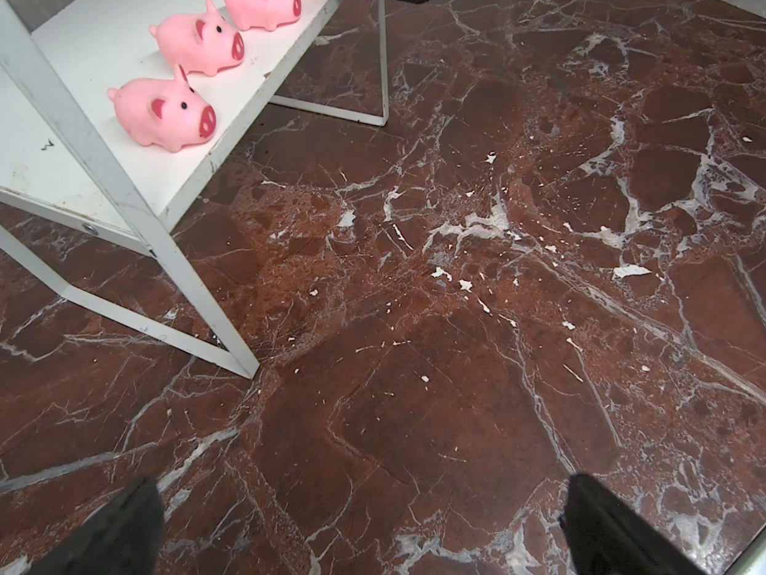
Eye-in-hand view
How must the shelf leg at pixel (288,102) translate in the camera frame (left/right, up/down, forward/back) to arrive where the small pink rubbery toy pig at pixel (165,115) is? Measure in centimeters. Positive means right and down and forward.
(-0.6, 11.2, -29.2)
For grasp planning: is the width of the small pink rubbery toy pig less than 9 centimetres? Answer yes or no.
Yes
